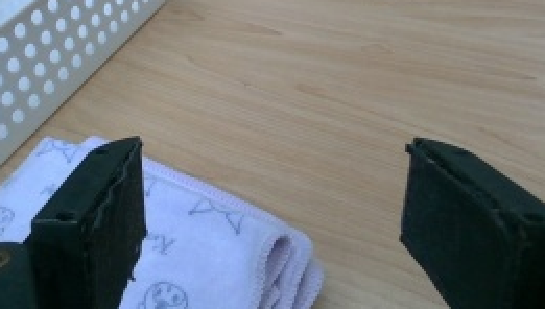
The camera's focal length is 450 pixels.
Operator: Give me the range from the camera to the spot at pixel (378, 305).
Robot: 21.2 centimetres
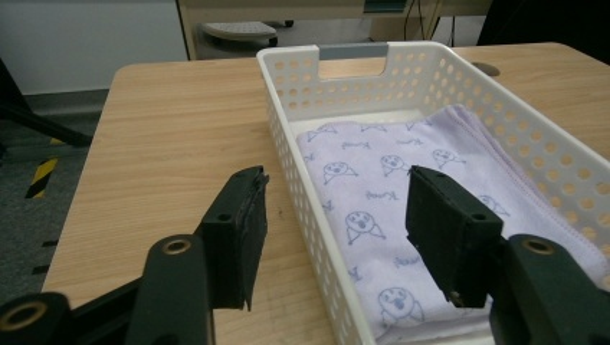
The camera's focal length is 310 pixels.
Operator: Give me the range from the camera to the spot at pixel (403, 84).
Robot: 36.2 centimetres
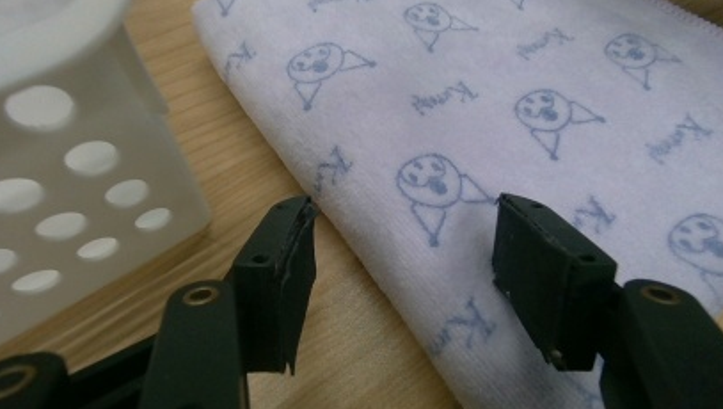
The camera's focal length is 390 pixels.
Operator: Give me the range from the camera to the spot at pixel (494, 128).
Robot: 11.1 centimetres
